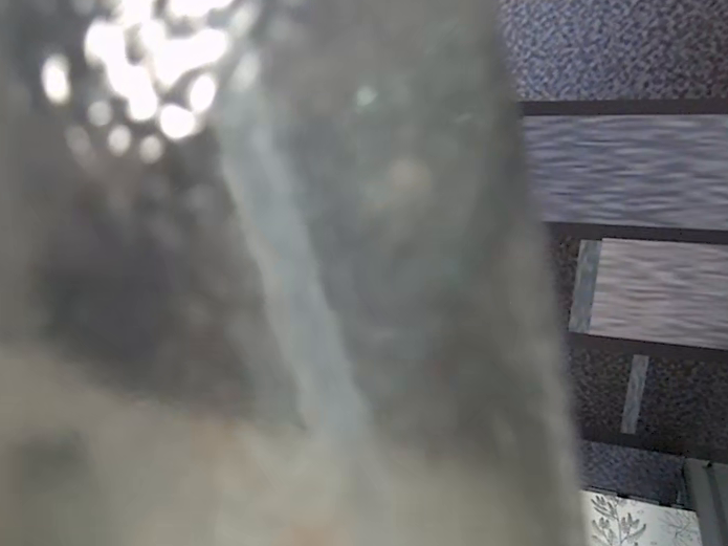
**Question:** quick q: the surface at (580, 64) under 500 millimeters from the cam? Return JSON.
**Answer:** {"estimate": false}

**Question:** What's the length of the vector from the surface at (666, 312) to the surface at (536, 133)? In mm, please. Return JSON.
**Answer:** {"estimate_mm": 170}

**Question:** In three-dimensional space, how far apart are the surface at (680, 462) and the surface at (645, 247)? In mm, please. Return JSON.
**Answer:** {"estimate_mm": 183}

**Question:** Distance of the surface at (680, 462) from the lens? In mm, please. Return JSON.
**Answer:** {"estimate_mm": 693}

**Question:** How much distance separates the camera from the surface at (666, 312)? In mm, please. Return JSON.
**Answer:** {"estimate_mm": 656}

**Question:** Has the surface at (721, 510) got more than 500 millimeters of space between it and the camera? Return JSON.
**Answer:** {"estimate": true}

